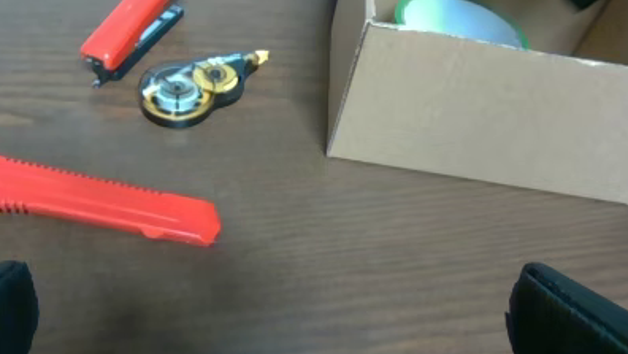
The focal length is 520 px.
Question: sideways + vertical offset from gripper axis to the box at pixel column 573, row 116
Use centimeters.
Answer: Right 15.5 cm / down 4.5 cm.

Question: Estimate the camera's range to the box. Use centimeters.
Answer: 25.9 cm.

